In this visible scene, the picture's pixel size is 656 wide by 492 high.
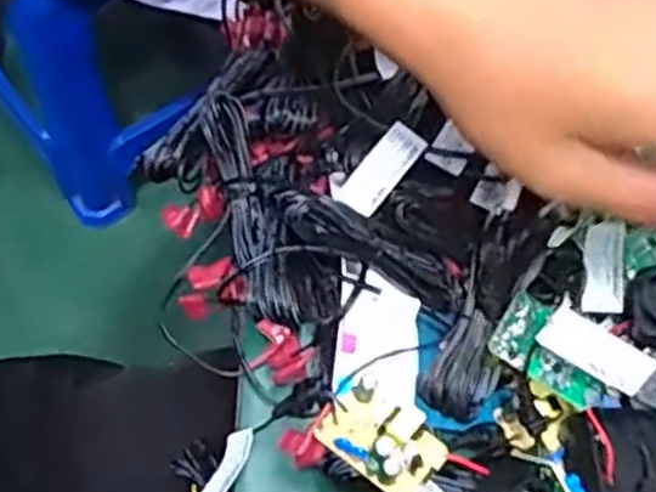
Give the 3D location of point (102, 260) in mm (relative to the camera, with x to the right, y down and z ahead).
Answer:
(-353, 24, 1317)

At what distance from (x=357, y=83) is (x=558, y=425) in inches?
7.71

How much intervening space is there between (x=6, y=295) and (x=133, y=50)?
0.480 metres

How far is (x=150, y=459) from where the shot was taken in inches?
21.86

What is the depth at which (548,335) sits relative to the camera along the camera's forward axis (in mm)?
354

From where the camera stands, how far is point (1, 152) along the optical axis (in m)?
1.250

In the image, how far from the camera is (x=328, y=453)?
0.367m

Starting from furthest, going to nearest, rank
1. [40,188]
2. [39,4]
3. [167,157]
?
[40,188]
[39,4]
[167,157]

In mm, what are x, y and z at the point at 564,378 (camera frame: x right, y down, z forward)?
(103, 58, 375)

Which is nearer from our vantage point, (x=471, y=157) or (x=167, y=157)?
(x=471, y=157)

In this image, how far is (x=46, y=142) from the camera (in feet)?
3.810

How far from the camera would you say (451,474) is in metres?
0.379

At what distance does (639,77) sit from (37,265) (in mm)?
1154

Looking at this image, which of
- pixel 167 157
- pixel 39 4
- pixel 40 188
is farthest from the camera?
pixel 40 188

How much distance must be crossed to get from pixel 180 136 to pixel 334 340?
0.147 metres

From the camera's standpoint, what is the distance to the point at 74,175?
120.0 centimetres

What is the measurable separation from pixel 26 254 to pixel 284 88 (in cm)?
95.8

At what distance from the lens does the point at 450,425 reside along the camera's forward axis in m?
0.392

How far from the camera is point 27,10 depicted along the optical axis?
3.154ft

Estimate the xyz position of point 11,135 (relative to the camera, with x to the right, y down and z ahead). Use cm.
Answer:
(-46.8, -16.2, 124.9)

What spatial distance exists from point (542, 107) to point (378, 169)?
109 millimetres

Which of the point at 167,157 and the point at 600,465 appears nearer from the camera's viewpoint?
the point at 600,465
